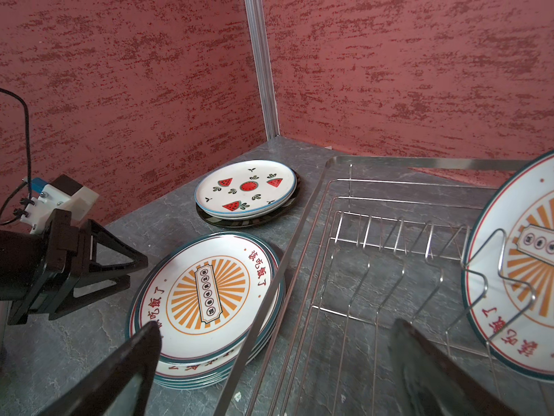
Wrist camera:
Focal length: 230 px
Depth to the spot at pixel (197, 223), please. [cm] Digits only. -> 47.2
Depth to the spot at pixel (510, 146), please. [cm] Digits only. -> 39.8
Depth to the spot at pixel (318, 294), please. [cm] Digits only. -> 31.6
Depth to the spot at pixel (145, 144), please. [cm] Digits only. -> 56.8
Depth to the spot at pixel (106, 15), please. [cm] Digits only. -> 44.2
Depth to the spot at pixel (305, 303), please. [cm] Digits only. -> 31.0
